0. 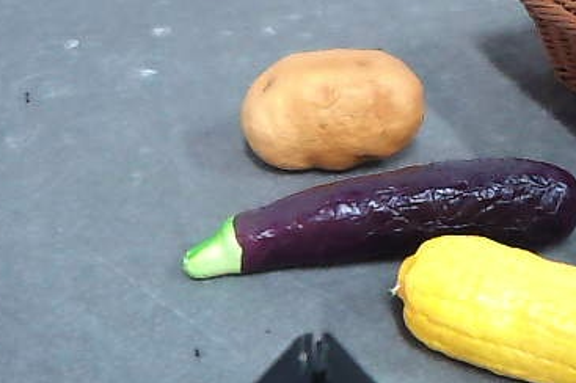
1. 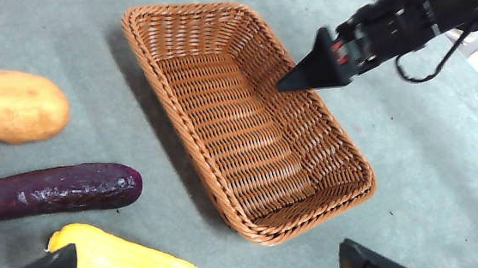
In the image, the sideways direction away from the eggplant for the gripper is right.
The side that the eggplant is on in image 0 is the right.
